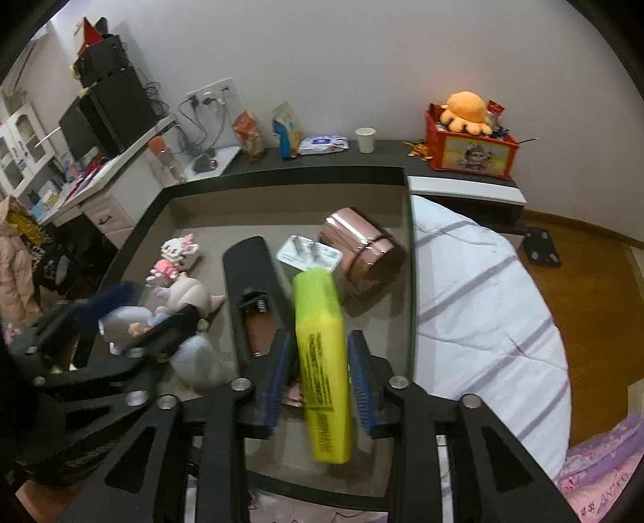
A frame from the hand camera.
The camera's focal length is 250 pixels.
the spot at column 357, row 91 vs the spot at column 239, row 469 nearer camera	the spot at column 239, row 469
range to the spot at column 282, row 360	3.6 inches
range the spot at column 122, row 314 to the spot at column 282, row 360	5.3 inches
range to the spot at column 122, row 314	5.4 inches
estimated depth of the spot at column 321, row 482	4.6 inches
